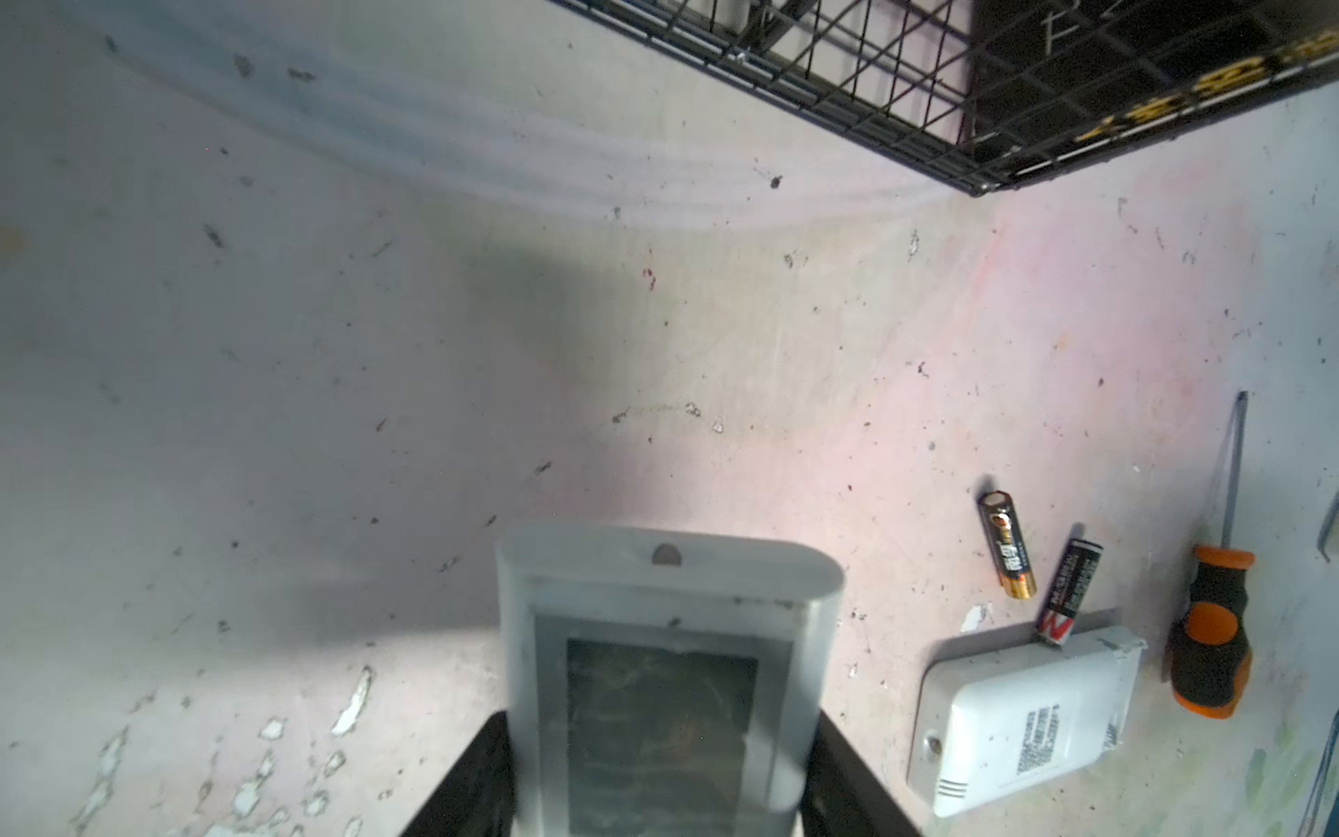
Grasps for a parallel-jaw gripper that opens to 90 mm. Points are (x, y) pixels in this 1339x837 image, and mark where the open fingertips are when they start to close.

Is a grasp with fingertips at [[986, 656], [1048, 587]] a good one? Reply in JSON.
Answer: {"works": false, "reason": "misses"}

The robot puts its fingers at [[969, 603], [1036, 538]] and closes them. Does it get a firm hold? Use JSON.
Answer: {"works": true}

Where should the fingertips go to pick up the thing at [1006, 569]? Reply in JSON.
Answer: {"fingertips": [[971, 571], [1022, 523]]}

